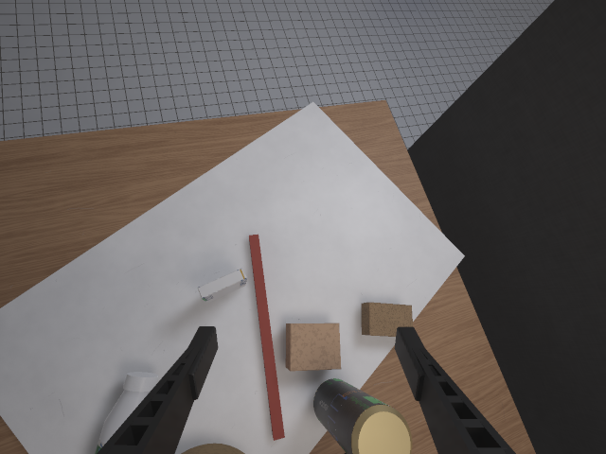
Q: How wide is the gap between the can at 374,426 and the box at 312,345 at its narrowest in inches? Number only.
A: 0.6
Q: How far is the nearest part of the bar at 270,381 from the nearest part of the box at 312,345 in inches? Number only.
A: 0.5
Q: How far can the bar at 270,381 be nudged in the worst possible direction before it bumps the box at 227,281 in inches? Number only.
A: 0.4
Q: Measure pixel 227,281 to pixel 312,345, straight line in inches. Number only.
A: 5.0
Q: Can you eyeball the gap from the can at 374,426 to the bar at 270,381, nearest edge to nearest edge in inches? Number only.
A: 1.5
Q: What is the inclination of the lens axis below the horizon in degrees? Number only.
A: 68
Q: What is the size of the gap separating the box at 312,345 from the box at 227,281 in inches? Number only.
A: 2.8
